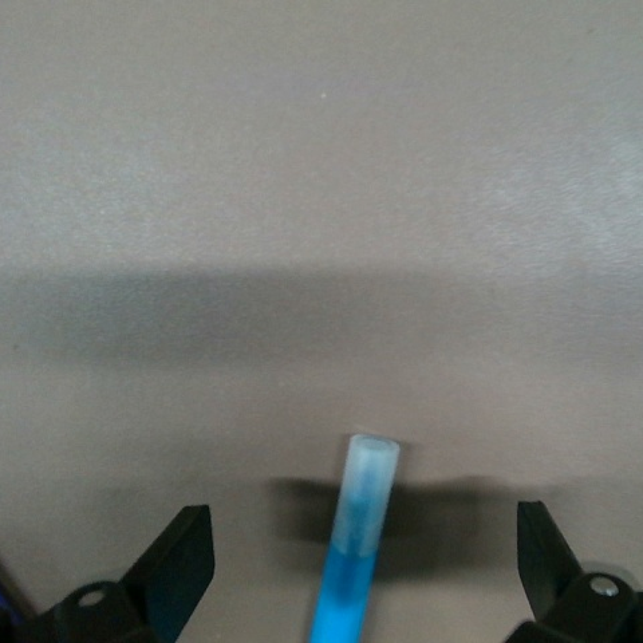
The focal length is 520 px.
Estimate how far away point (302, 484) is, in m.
0.165
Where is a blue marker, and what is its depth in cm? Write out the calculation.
Pixel: (371, 461)
Opposite edges: (331, 537), (378, 547)
Size in the image = sqrt((378 - 331)^2 + (547 - 537)^2) = 48 px
Physical size ≈ 1.5 cm
Depth = focal length * physical size / size in the image = 520 * 1.5 / 48 = 16.2 cm
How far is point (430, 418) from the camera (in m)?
0.161
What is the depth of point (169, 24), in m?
0.150
